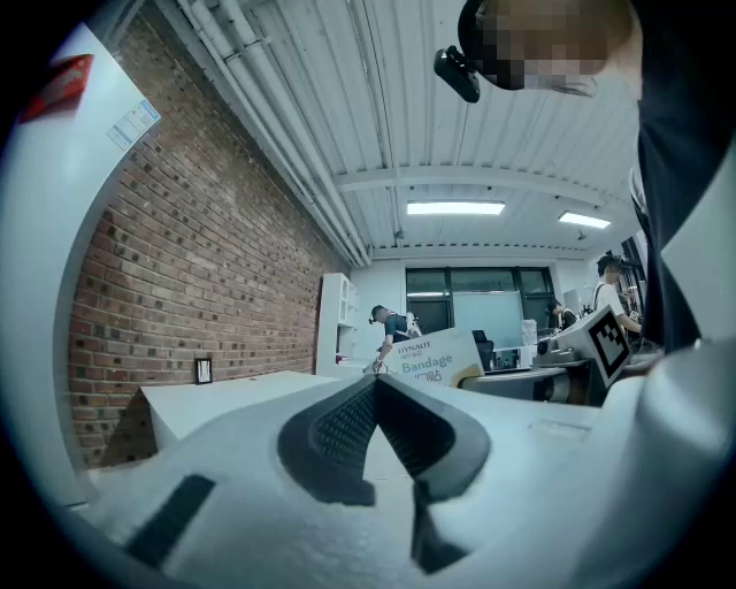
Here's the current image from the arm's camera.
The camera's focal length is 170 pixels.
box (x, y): x=435, y=357
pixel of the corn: No corn visible
